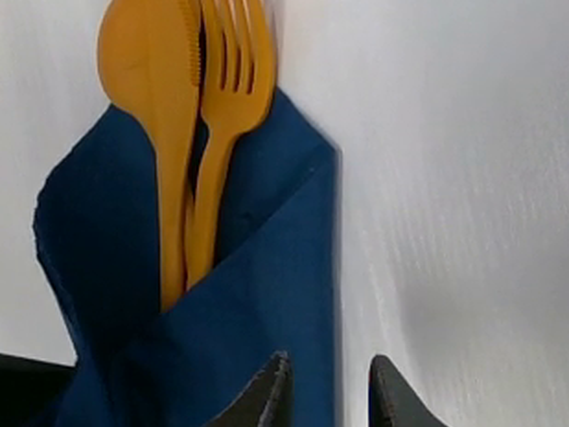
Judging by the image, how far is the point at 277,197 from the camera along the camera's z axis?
202mm

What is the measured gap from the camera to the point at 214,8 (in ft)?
0.665

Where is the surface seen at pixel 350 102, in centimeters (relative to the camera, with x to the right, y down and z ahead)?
(1.7, -2.9, 19.1)

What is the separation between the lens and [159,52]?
207 millimetres

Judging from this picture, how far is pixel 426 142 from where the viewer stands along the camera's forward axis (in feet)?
0.589

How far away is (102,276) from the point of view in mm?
219

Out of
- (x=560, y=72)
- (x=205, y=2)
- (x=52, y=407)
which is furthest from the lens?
(x=205, y=2)

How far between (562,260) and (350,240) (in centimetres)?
5.6

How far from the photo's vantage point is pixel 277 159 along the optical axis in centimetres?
20.2

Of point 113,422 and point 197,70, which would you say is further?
point 197,70

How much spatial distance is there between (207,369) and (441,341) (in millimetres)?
68

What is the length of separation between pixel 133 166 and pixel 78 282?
0.039m

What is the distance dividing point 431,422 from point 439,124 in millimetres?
93

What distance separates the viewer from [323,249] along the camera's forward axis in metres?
0.193

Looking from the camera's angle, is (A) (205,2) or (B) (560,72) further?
(A) (205,2)

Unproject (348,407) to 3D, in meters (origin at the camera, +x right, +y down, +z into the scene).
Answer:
(0.018, 0.055, 0.198)

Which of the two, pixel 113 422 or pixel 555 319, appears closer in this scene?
pixel 555 319

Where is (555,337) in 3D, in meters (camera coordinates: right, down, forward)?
(0.064, 0.029, 0.164)

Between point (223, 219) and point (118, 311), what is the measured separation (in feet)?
0.137

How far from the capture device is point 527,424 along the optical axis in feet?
0.554

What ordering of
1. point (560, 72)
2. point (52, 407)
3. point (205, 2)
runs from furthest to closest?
point (205, 2) → point (52, 407) → point (560, 72)

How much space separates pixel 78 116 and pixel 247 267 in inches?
3.52

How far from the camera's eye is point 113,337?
0.210m
